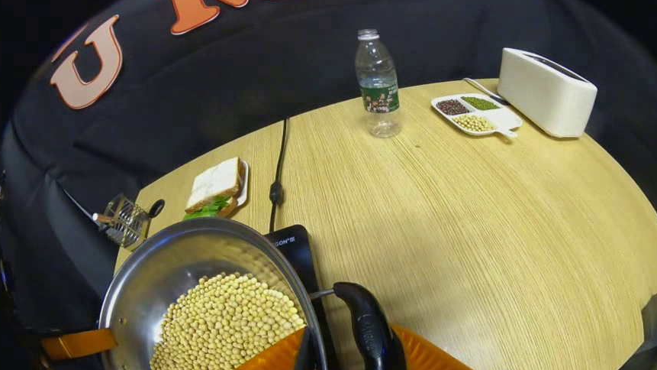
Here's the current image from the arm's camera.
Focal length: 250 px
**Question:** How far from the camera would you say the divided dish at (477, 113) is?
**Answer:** 16.0 inches.

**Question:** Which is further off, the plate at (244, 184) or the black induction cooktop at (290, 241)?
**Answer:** The plate.

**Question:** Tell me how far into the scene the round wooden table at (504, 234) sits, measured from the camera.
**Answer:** 9.3 inches.

